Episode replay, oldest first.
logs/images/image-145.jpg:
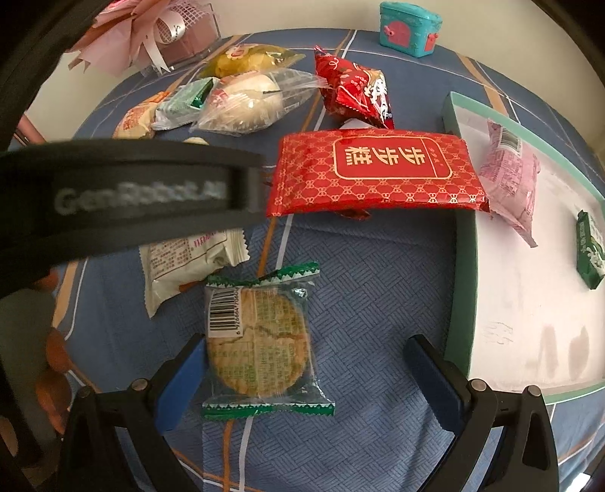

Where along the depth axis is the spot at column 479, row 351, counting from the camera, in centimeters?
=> 10.0 cm.
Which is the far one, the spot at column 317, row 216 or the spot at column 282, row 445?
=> That's the spot at column 317, row 216.
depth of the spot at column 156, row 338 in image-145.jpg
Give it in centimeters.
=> The depth is 12.1 cm.
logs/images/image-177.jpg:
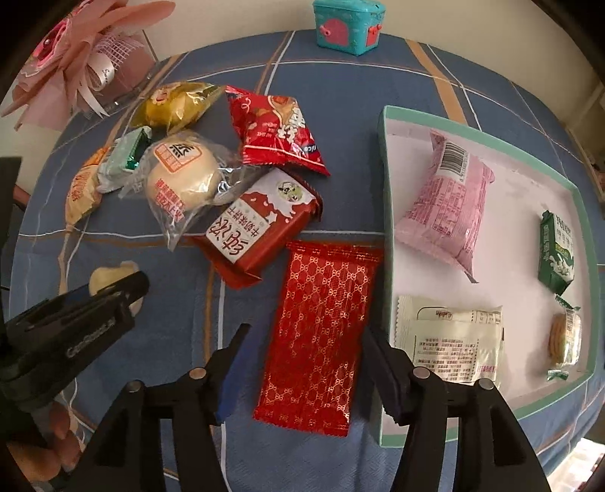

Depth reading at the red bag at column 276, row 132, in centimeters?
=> It's roughly 12.2 cm from the lens.
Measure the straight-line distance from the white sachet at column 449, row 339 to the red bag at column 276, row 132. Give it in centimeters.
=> Roughly 15.9 cm in a straight line.
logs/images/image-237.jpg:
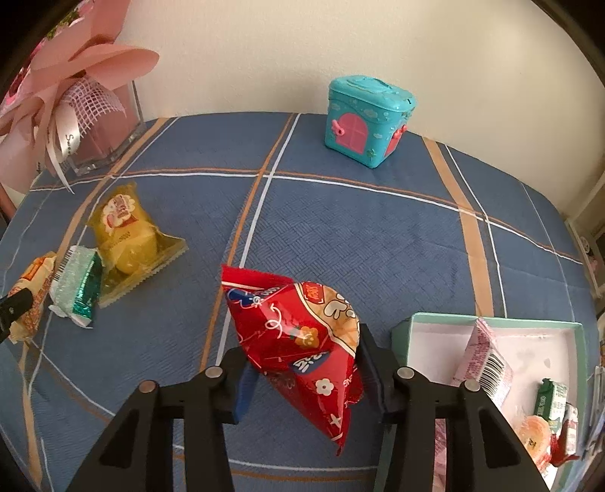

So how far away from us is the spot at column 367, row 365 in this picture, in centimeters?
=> Estimated at 8.0 cm.
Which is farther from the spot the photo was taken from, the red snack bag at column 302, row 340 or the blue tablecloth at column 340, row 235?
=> the blue tablecloth
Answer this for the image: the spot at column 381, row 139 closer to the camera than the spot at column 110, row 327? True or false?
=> False.
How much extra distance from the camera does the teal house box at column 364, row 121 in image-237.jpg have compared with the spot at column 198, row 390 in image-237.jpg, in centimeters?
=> 12.2 cm farther.
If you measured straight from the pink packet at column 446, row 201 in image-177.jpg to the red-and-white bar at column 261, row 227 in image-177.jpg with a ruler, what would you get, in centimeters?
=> Just about 11.1 cm.
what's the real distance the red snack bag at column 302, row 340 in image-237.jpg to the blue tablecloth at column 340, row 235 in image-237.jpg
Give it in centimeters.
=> 11.1 cm
